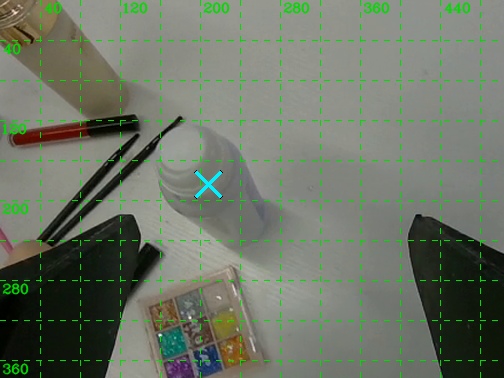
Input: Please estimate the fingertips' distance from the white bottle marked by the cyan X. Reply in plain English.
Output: Straight-line range from the fingertips to the white bottle marked by the cyan X: 5.6 centimetres.
